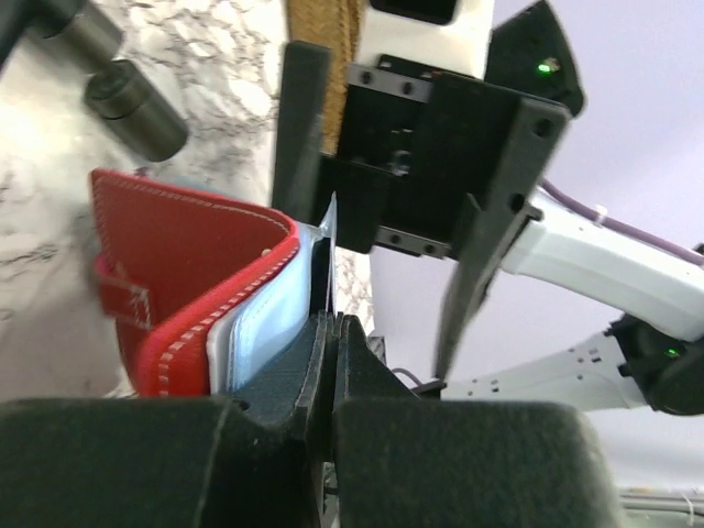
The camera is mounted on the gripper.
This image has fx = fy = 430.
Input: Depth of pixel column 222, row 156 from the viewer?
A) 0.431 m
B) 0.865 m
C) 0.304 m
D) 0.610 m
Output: C
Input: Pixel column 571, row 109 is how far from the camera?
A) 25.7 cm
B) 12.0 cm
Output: A
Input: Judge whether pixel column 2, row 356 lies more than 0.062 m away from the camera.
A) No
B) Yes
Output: B
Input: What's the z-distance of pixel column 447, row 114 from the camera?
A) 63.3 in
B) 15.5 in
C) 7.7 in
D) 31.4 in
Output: C
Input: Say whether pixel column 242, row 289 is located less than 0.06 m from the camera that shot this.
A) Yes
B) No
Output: B
